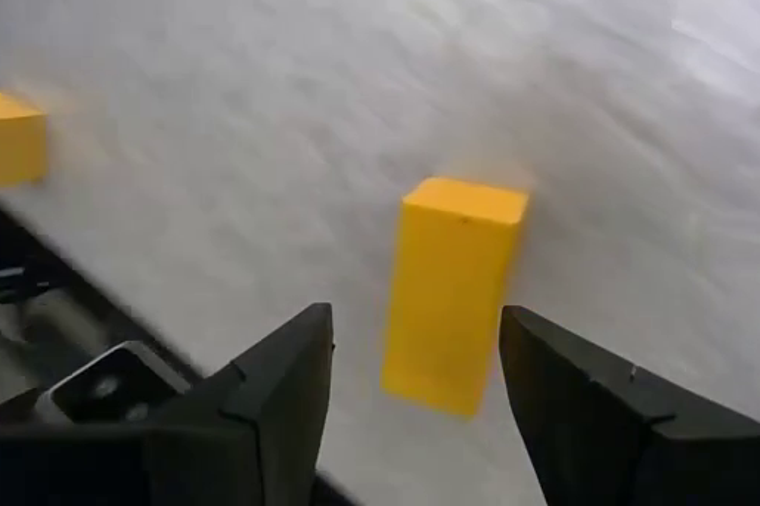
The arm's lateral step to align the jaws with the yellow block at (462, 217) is 0.4 in right.
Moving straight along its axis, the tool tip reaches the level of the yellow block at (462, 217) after 0.4 in.
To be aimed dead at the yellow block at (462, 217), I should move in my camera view up.
